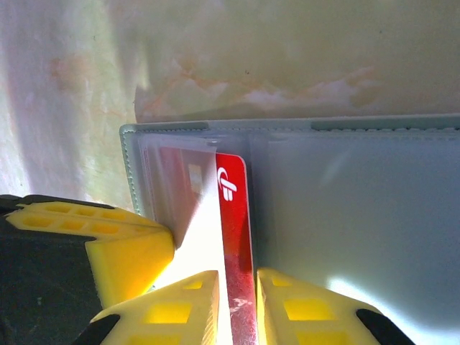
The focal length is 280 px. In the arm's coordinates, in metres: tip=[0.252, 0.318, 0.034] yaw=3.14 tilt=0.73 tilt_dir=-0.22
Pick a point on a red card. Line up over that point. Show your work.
Red card: pixel (233, 215)
Going straight down, the gripper lands at: (266, 259)
Gap right in the picture ~ -0.010 m
Gap up in the picture ~ 0.017 m
Picture right, in the arm's axes = (cos(yaw), sin(yaw)) = (cos(3.14), sin(3.14)) = (-1.000, 0.002)
Picture up, in the arm's axes = (-sin(yaw), cos(yaw)) = (-0.002, -1.000)
Move = gap right * picture right + gap up * picture up = -0.010 * (-1.000, 0.002) + 0.017 * (-0.002, -1.000) = (0.010, -0.017) m
Target = tip + move = (0.252, 0.318) + (0.010, -0.017) = (0.262, 0.301) m
Length of the move = sqrt(0.010**2 + (-0.017)**2) = 0.01972 m
Lined up before moving (within 0.02 m)? 0.01972 < 0.02, so yes
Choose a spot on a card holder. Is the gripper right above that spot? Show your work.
Card holder: pixel (345, 208)
Going straight down, the gripper lands at: (266, 259)
Gap right in the picture ~ 0.027 m
Gap up in the picture ~ 0.027 m
Picture right, in the arm's axes = (cos(yaw), sin(yaw)) = (cos(3.14), sin(3.14)) = (-1.000, 0.002)
Picture up, in the arm's axes = (-sin(yaw), cos(yaw)) = (-0.002, -1.000)
Move = gap right * picture right + gap up * picture up = 0.027 * (-1.000, 0.002) + 0.027 * (-0.002, -1.000) = (-0.027, -0.027) m
Target = tip + move = (0.252, 0.318) + (-0.027, -0.027) = (0.225, 0.291) m
Length of the move = sqrt((-0.027)**2 + (-0.027)**2) = 0.038 m
Lined up (within 0.02 m)? 0.038 >= 0.02, so no
